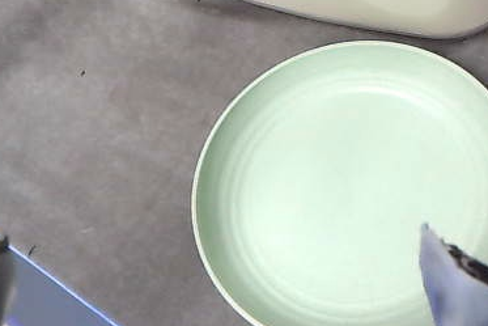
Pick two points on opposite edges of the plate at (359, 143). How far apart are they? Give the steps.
Real span ≈ 19.9 cm
Edge pixels: (235, 309), (477, 81)
Span in the image = √((477 - 235)² + (309 - 81)²) = 332 px
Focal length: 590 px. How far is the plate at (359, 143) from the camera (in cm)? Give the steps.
Depth = focal length · real span / span in the image = 590 · 19.9 / 332 = 35.4 cm
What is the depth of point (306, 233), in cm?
37.5
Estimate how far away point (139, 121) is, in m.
0.47
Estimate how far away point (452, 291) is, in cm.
11.8
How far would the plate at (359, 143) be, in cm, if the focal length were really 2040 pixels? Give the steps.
Depth = focal length · real span / span in the image = 2040 · 19.9 / 332 = 122.3 cm
